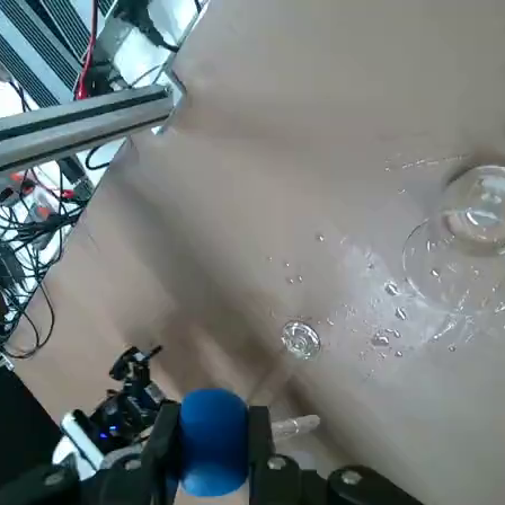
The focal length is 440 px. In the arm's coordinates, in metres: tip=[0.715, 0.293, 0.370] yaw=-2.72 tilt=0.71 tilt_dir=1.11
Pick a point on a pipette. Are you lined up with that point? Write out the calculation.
Pipette: pixel (214, 440)
Spot straight below the gripper: (443, 161)
Offset right in the image ≈ 0.012 m (as if seen from straight overhead; perspective puts the point's pixel left of the landing spot)
Offset up in the image ≈ 0.017 m (as if seen from straight overhead; perspective puts the point's pixel below the landing spot)
Image right, in the arm's axes = (cos(yaw), sin(yaw)) = (cos(-2.72), sin(-2.72)) = (-0.912, -0.409)
Image up, in the arm's axes = (-sin(yaw), cos(yaw)) = (0.409, -0.912)
Move = offset right × image right + offset up × image up = 0.012 × (-0.912, -0.409) + 0.017 × (0.409, -0.912) = (-0.004, -0.020) m
Target = tip + move = (0.715, 0.293) + (-0.004, -0.020) = (0.711, 0.273) m
Distance to move = √((-0.004)² + (-0.020)²) = 0.02040 m
Lined up (within 0.02 m)? 0.02040 ≥ 0.02, so no
